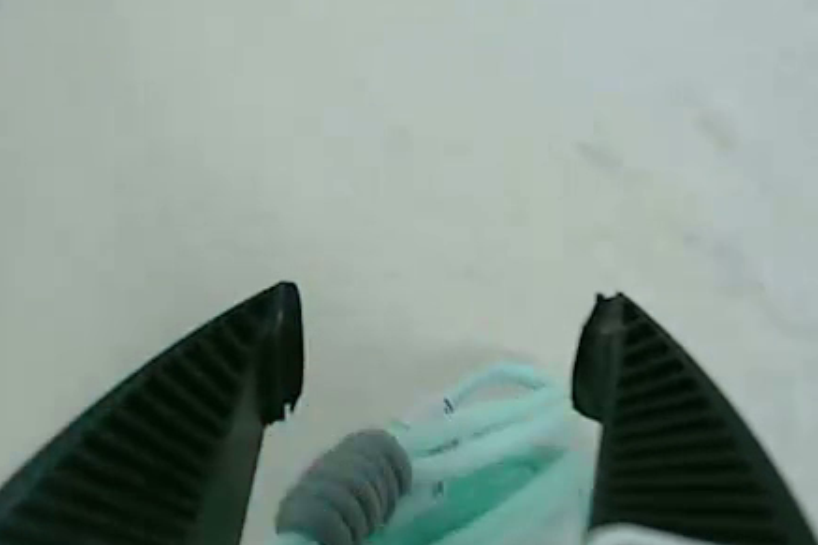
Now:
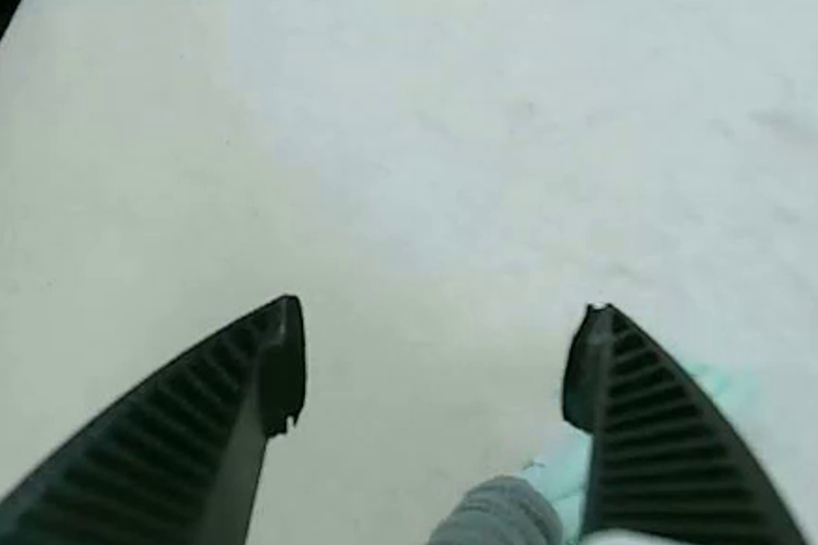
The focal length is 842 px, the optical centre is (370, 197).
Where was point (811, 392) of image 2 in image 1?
hidden
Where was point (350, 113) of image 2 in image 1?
[252, 150]
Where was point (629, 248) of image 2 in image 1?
[476, 269]
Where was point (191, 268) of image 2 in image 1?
[111, 285]
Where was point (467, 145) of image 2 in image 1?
[348, 180]
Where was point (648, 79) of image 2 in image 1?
[491, 130]
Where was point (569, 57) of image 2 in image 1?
[430, 109]
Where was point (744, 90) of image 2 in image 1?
[563, 142]
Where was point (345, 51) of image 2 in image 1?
[248, 97]
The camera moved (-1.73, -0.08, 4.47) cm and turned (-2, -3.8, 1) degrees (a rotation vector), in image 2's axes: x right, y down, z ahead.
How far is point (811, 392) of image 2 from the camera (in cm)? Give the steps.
Match in image 1: hidden, so can't triangulate
Estimated depth ≈ 21.4 cm
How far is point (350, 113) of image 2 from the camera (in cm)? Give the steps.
Match in image 1: (252, 150)
Lens distortion: small
With the camera's turn undone = (252, 150) rotated by (2, 3.8, -1) degrees = (307, 122)
Parallax in x = 307 − 350 = -43 px
Pixels from centre = 307 − 370 = -63 px
Depth = (focal length × move right − pixels from centre × move ahead) / parallax = (842 × (-1.73) − (-63) × 4.47) / (-43) = (-1456.66 − (-281.61)) / (-43) = -1175.05 / (-43) = 27.3 cm
